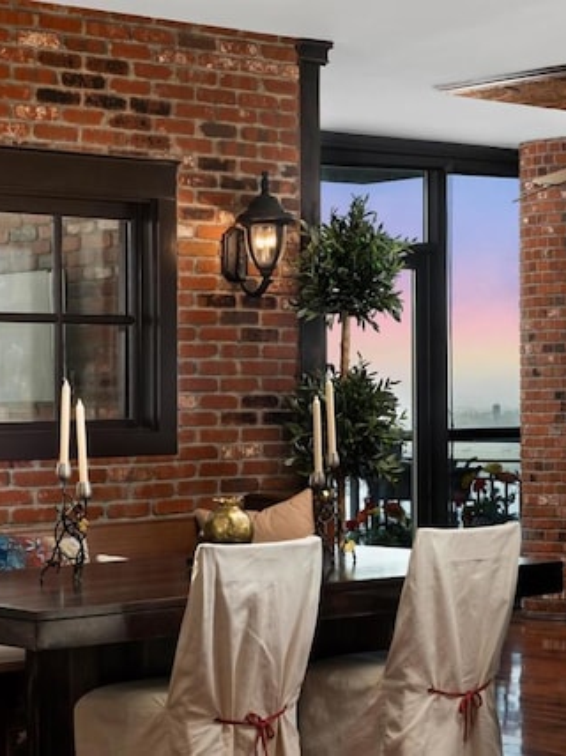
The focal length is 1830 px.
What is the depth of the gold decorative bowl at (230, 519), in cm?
542.6
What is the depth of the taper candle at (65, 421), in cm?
511.9
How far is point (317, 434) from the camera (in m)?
5.738
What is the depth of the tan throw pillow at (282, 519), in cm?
695.7
